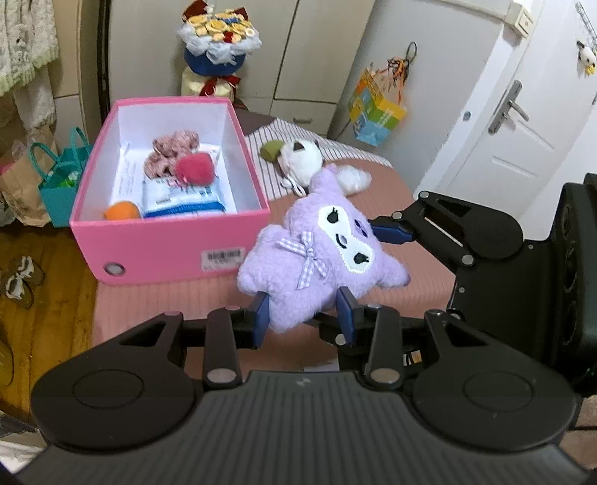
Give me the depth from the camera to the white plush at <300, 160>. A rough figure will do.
That's 46 cm.
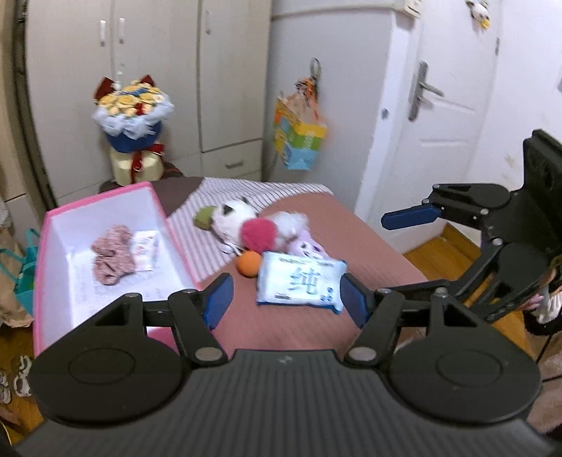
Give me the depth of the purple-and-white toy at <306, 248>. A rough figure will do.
That's 43 cm.
